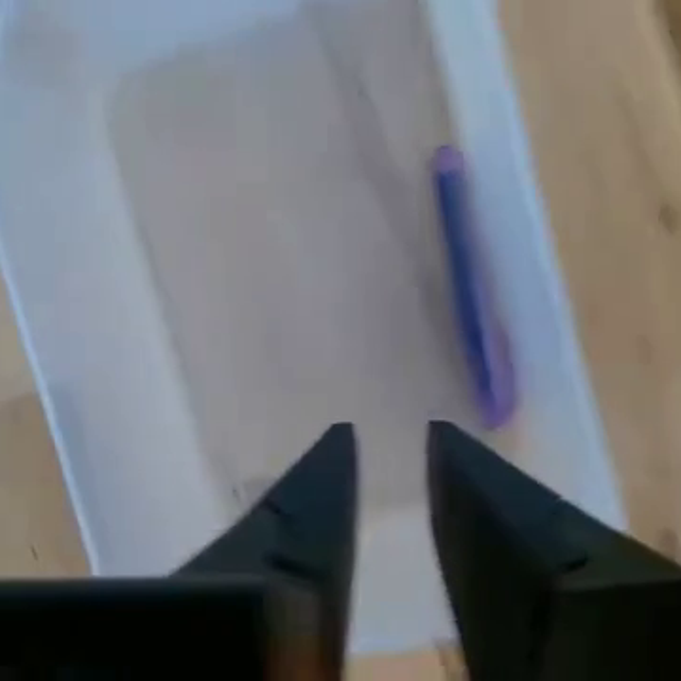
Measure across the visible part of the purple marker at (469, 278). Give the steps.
Actual size ~ 9.0 cm
Opposite edges: (438, 149), (504, 421)
Size in the image = sqrt((504 - 438)**2 + (421 - 149)**2) = 280 px
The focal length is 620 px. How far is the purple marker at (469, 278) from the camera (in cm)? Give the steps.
Distance = focal length * actual size / size in the image = 620 * 9.0 / 280 = 19.9 cm
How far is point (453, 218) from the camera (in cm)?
19.7
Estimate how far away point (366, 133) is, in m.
0.198
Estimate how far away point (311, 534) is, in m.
0.066
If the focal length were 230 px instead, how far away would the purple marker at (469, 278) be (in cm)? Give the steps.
Distance = focal length * actual size / size in the image = 230 * 9.0 / 280 = 7.4 cm
